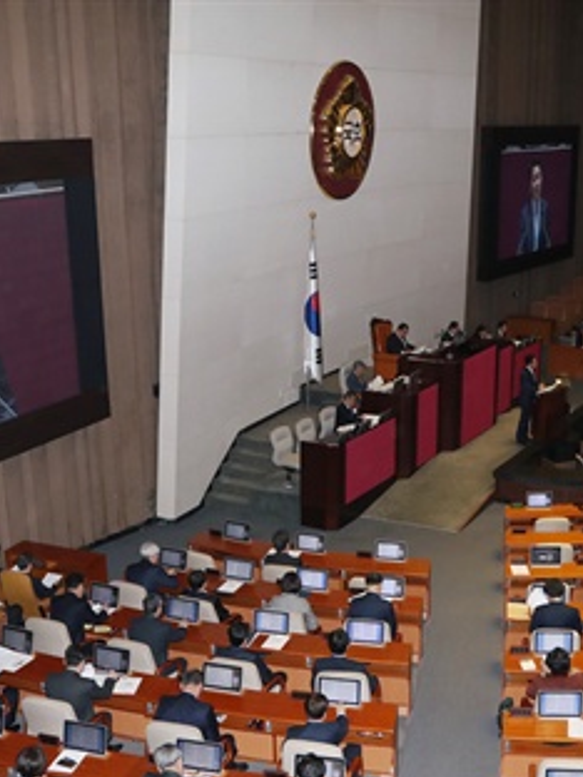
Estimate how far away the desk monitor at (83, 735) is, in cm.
877.3
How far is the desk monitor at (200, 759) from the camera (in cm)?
838.3
